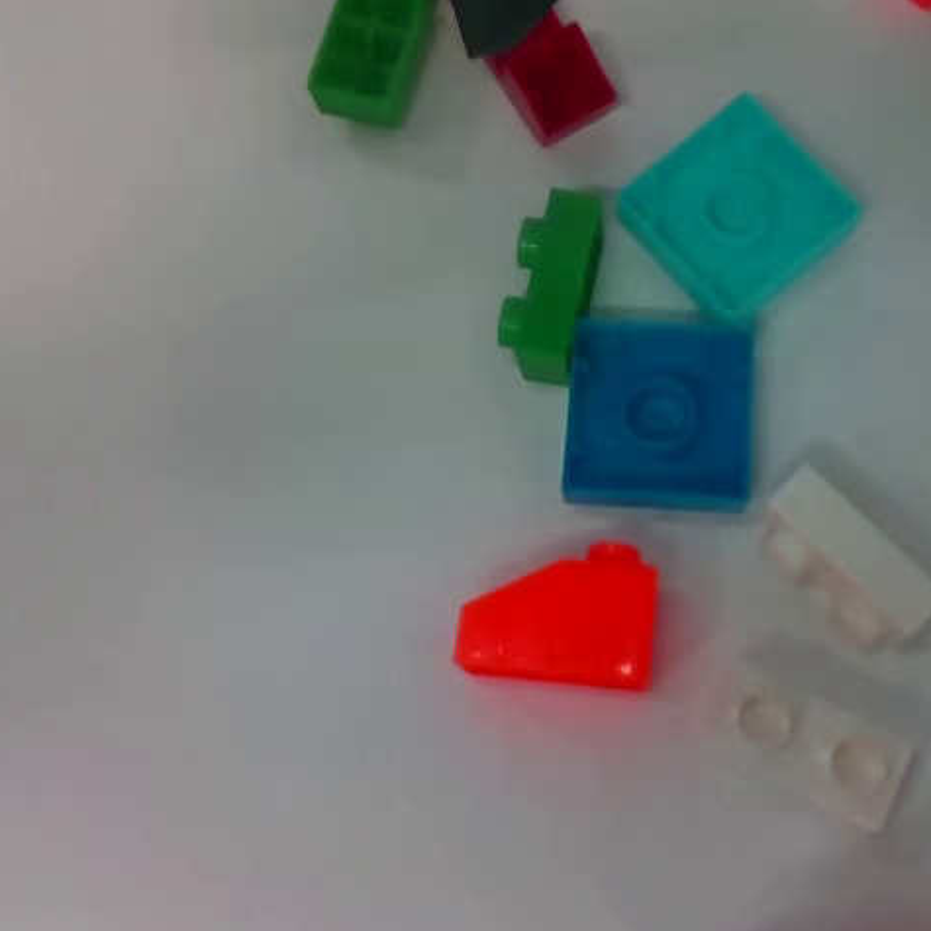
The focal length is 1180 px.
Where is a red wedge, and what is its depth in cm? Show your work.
Location: (561, 624)
Opposite edges: (469, 601), (656, 620)
Span in pixels = √((656 − 469)² + (620 − 601)²) = 188 px
Actual span ≈ 3.1 cm
Distance = focal length × actual span ÷ span in pixels = 1180 × 3.1 ÷ 188 = 19.5 cm
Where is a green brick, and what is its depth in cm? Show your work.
Location: (553, 285)
Opposite edges: (527, 378), (574, 190)
Span in pixels = √((574 − 527)² + (378 − 190)²) = 194 px
Actual span ≈ 3.5 cm
Distance = focal length × actual span ÷ span in pixels = 1180 × 3.5 ÷ 194 = 21.3 cm
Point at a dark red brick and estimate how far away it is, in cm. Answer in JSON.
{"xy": [555, 79], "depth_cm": 23.0}
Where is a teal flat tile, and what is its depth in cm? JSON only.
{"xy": [741, 204], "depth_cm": 21.9}
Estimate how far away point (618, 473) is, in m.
0.20
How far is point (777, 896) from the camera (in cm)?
19.4
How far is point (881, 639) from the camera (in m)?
0.20
